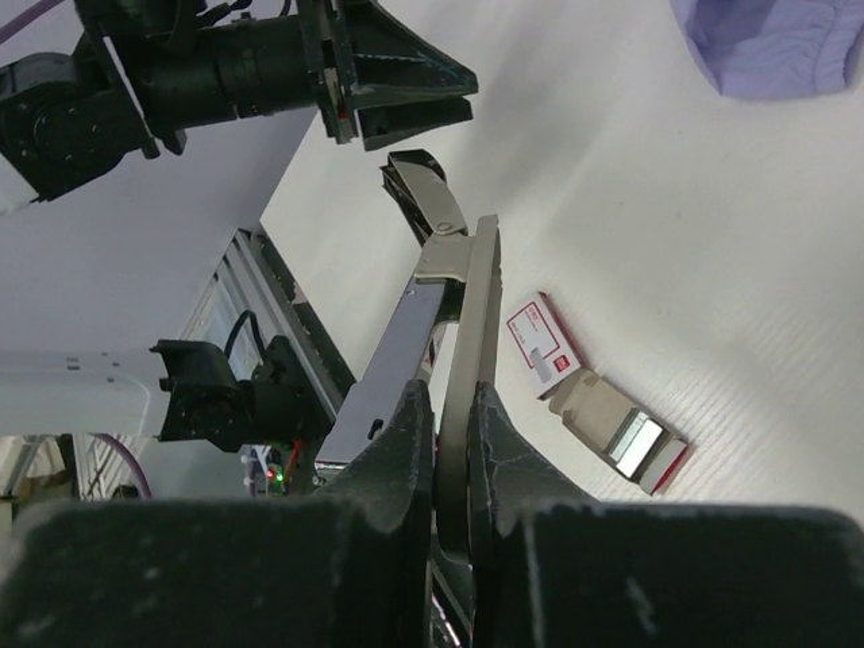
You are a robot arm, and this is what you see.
Give me the width of the red-and-white box at <548, 357>, please. 3.9 centimeters
distance from camera to the red-and-white box at <548, 357>? 39.9 centimeters
